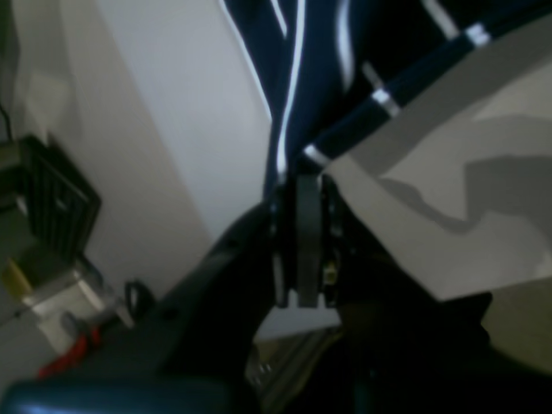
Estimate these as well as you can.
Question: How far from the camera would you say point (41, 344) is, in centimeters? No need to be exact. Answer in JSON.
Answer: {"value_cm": 281}

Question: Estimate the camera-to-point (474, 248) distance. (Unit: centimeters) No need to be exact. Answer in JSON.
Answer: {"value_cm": 15}

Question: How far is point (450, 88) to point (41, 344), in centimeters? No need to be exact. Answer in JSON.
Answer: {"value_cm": 361}

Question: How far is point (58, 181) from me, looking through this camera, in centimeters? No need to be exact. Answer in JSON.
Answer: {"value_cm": 46}

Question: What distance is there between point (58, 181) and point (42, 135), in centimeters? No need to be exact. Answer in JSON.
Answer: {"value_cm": 10}

